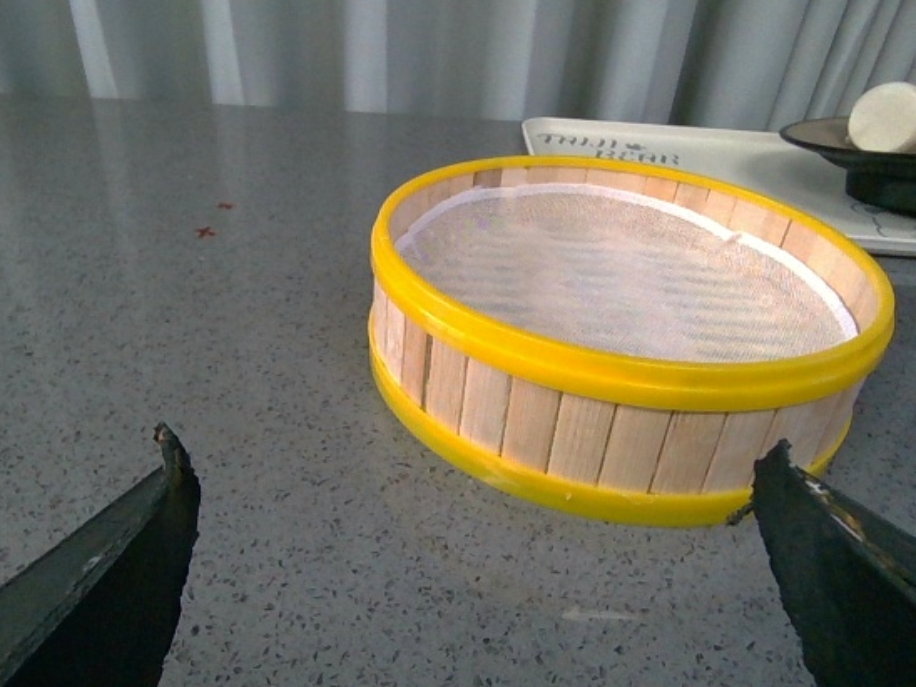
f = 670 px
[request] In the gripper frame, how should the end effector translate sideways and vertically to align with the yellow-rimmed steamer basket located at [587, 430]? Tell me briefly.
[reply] Shift 4.9 cm right and 6.6 cm down.
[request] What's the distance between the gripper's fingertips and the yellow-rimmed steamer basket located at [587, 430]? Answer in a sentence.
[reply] From the fingertips, the distance to the yellow-rimmed steamer basket comes to 12.7 cm.
